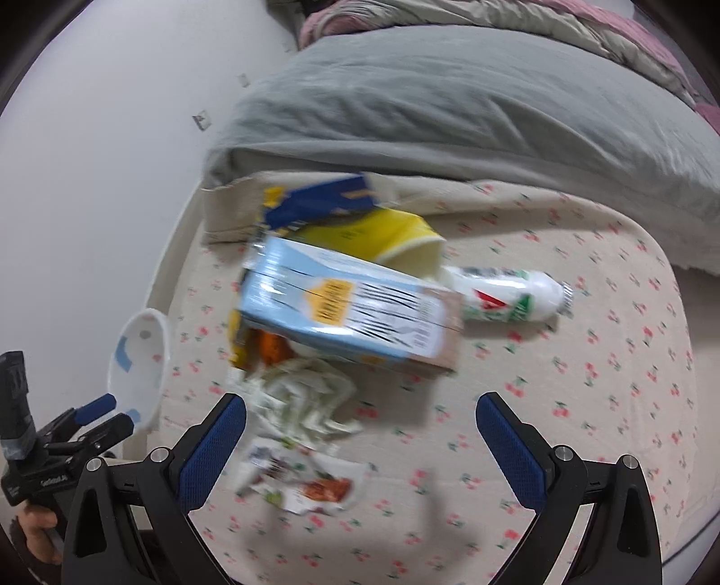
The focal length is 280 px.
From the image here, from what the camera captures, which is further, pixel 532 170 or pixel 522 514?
pixel 532 170

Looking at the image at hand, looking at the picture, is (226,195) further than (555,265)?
Yes

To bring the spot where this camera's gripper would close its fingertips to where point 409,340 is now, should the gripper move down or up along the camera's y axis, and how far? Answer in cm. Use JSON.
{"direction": "up", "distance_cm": 2.4}

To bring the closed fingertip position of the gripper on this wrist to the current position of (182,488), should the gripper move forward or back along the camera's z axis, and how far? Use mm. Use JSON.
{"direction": "back", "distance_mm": 75}

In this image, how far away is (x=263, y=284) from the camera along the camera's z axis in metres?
0.137

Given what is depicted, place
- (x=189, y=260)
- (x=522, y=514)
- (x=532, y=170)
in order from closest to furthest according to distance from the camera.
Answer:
(x=522, y=514) < (x=532, y=170) < (x=189, y=260)

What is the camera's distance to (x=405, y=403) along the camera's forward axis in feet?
0.642

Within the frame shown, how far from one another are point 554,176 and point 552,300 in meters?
0.134

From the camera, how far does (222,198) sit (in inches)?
9.20

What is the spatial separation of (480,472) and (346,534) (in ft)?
0.368

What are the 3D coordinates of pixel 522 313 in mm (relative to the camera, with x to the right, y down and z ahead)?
(115, -2, 173)

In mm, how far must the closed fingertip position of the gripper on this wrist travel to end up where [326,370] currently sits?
61

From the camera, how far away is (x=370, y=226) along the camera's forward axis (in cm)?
18.1

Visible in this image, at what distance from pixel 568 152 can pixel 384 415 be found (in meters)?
0.291

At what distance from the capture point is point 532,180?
198 mm

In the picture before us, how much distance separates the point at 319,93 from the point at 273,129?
2.12 inches

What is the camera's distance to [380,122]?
192 millimetres

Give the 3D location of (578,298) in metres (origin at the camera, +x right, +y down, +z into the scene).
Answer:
(0.190, -0.016, 0.185)

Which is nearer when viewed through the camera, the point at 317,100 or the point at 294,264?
the point at 294,264

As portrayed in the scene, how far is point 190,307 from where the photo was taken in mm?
283

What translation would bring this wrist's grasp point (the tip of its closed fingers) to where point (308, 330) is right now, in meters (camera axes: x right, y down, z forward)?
(-0.027, -0.029, 0.004)

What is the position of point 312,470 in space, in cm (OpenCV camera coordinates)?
(-3.4, 10.9, 17.2)

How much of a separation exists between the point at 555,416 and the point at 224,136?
1.250ft

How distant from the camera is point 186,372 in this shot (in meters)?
0.253

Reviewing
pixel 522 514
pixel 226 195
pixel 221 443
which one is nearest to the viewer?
pixel 221 443

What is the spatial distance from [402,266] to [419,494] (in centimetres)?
16.6

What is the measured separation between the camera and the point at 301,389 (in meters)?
0.173
